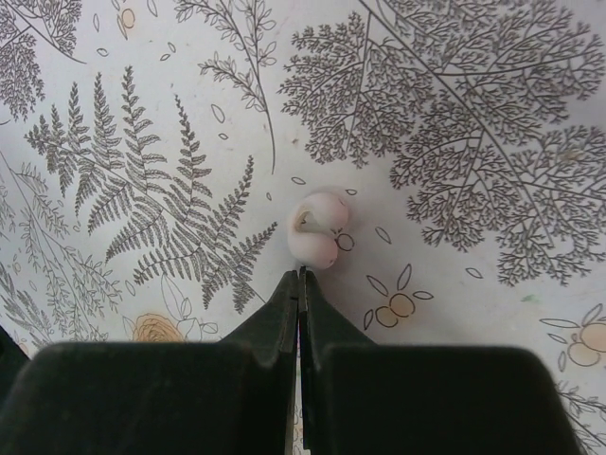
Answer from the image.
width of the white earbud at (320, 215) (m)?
~0.019 metres
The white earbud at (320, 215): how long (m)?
~0.029 metres
